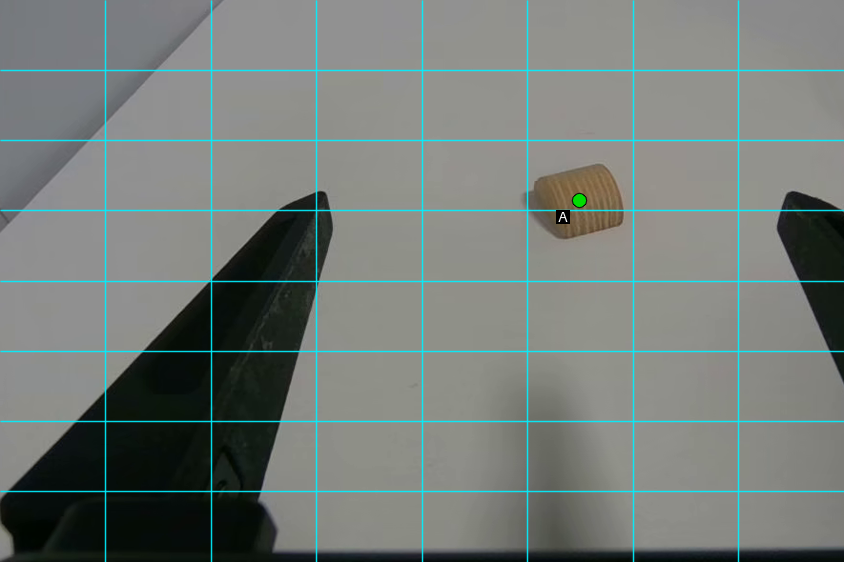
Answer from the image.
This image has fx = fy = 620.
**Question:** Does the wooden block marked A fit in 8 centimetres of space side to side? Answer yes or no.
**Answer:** yes

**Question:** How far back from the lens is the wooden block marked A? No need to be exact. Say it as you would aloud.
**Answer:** twenty-nine centimetres

